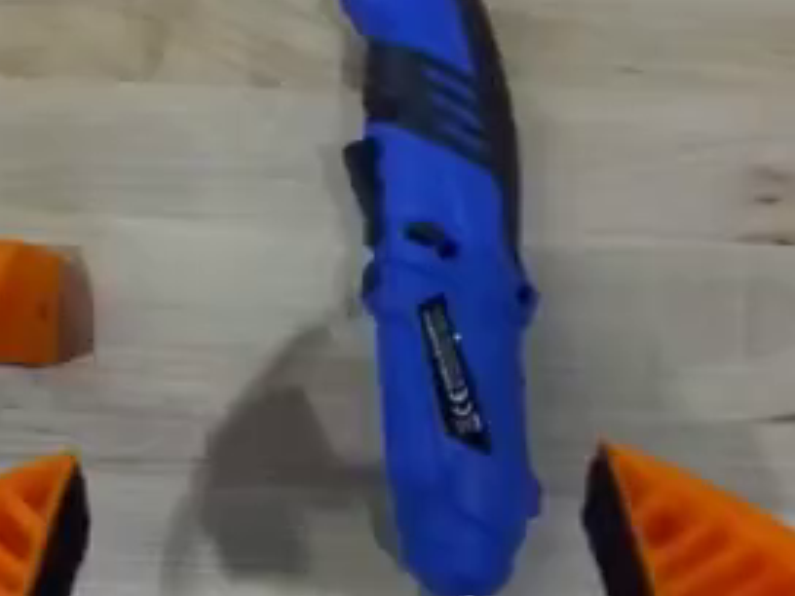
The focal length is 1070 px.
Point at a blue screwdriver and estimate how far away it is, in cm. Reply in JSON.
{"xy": [451, 296], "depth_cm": 33.1}
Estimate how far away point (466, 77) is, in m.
0.333
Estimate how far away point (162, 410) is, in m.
0.379
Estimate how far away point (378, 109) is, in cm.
34.0
